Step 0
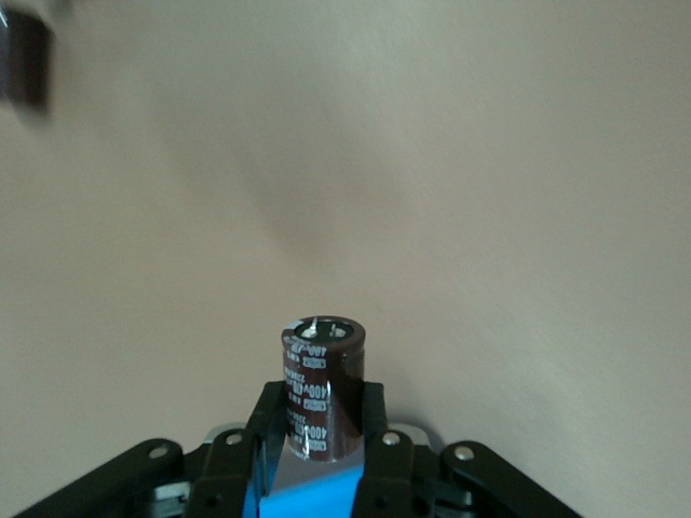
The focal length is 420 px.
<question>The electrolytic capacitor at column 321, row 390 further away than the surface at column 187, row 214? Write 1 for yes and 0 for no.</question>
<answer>0</answer>
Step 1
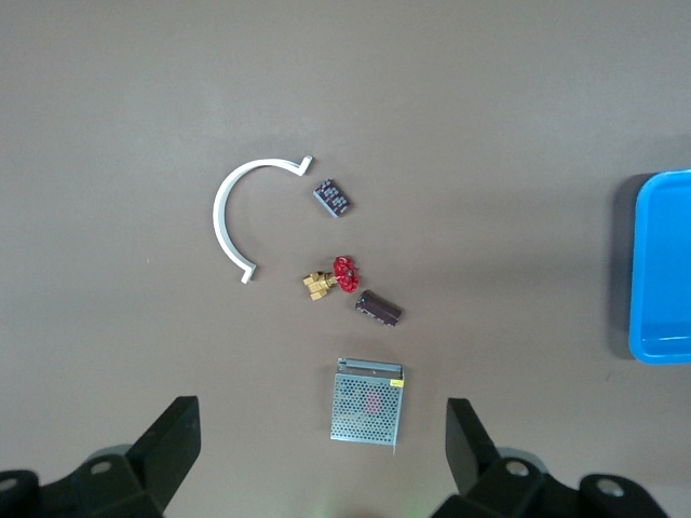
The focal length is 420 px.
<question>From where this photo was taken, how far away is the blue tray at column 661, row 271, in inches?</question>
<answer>approximately 22.6 in</answer>
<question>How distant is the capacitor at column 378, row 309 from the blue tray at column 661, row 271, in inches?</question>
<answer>approximately 15.6 in</answer>
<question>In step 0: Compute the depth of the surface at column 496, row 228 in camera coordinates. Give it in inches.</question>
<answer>approximately 10.3 in</answer>
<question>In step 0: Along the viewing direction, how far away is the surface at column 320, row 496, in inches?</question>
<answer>approximately 10.7 in</answer>
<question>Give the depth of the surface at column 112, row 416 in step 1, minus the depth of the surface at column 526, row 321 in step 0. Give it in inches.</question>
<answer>16.4 in</answer>
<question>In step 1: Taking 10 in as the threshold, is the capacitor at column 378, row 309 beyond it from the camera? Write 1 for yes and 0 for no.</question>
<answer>1</answer>
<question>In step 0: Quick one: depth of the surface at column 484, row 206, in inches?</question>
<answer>approximately 10.2 in</answer>
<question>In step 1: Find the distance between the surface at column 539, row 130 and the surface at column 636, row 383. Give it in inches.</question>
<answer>approximately 15.8 in</answer>
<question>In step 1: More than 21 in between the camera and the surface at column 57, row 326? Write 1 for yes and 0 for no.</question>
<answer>1</answer>
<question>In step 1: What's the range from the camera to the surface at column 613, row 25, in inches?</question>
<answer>approximately 20.3 in</answer>
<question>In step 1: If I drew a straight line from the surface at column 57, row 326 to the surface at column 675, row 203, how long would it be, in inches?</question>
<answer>approximately 36.2 in</answer>
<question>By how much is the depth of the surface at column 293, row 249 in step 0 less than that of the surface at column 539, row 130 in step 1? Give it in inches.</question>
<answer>10.4 in</answer>
